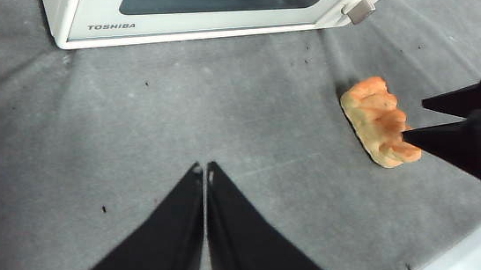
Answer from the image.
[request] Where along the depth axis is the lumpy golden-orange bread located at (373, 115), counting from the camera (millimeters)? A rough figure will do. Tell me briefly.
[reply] The depth is 449 millimetres.
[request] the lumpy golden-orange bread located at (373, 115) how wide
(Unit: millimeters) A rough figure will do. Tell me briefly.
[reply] Best guess: 55 millimetres.
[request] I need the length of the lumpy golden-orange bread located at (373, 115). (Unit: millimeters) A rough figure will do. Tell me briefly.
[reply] I'd say 98 millimetres.
